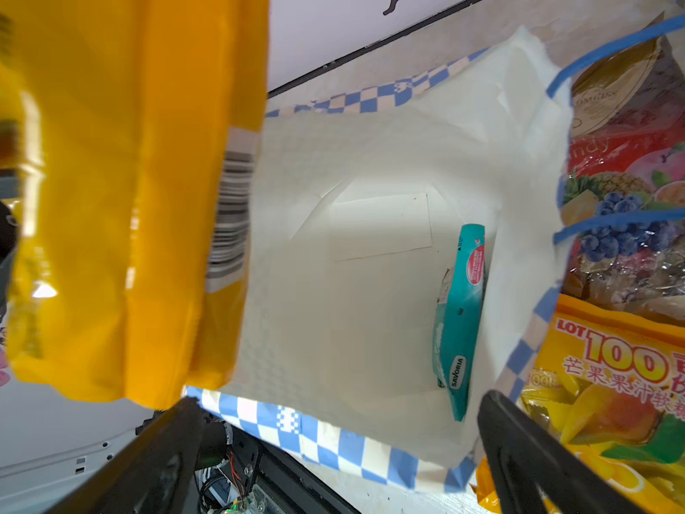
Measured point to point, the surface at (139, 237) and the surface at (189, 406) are 5 centimetres apart.
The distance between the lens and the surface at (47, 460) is 35 centimetres.
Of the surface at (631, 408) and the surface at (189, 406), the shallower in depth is the surface at (189, 406).
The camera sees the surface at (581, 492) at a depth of 6 centimetres.
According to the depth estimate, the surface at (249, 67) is 8 centimetres from the camera.
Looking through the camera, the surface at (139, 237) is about 8 centimetres away.
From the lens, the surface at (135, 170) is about 7 centimetres away.
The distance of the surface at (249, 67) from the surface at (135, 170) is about 4 centimetres.
